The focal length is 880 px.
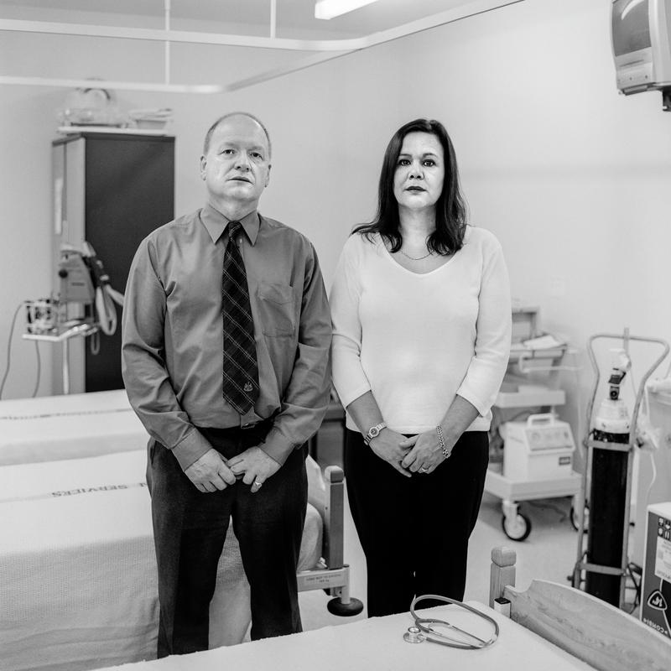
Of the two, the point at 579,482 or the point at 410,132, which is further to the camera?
the point at 579,482

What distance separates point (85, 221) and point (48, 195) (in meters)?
0.74

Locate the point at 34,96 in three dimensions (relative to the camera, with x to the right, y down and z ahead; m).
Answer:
(-1.81, -1.44, 5.29)

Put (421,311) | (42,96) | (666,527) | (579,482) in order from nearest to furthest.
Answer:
(421,311), (666,527), (579,482), (42,96)

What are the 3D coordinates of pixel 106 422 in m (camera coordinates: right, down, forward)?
(-0.99, 0.37, 3.79)

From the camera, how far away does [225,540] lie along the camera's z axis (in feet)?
7.21

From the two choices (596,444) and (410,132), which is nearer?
(410,132)

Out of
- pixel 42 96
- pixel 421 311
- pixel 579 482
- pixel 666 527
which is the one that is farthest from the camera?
pixel 42 96

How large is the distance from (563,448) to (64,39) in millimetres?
3749

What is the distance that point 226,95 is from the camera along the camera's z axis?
18.8 feet

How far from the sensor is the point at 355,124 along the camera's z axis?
605 cm

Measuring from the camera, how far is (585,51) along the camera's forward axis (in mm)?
4227

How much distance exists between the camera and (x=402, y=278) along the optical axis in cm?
209

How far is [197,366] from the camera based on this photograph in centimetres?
195

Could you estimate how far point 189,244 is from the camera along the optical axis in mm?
2006

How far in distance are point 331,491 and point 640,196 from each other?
2272 mm

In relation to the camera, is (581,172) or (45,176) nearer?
(581,172)

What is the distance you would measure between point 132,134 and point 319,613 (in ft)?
9.59

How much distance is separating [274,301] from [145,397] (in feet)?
1.18

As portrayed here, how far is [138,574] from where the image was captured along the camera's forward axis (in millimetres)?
2357

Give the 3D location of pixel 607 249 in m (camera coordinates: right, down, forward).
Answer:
(1.29, -0.41, 4.17)

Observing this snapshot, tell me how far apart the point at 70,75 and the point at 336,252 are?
2069 mm

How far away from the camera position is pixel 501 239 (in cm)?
496
